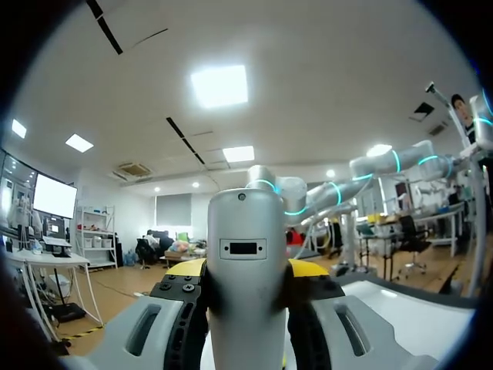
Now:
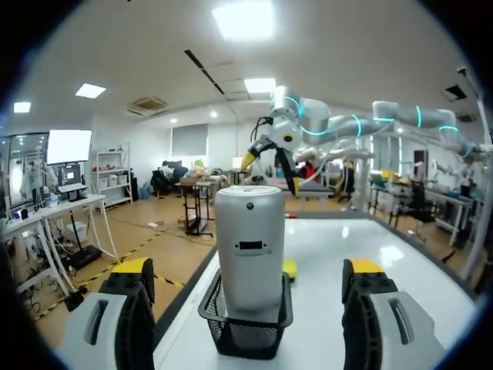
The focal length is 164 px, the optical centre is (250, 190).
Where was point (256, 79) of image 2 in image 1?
[234, 148]
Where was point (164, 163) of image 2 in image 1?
[149, 232]
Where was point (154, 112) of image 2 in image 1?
[138, 178]
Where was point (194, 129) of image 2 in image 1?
[178, 198]
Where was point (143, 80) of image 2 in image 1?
[128, 145]
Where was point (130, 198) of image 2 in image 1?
[115, 263]
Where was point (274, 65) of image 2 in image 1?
[251, 133]
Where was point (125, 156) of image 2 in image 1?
[110, 220]
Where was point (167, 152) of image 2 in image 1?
[151, 221]
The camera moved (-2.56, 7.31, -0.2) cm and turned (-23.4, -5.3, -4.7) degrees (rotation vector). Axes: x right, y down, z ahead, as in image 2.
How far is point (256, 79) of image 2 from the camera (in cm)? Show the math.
In image 1: (234, 148)
Lens distortion: too large to triangulate
Estimated depth ~ 252.1 cm
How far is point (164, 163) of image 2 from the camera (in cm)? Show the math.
In image 1: (149, 232)
Lens distortion: too large to triangulate
Estimated depth ~ 524.9 cm
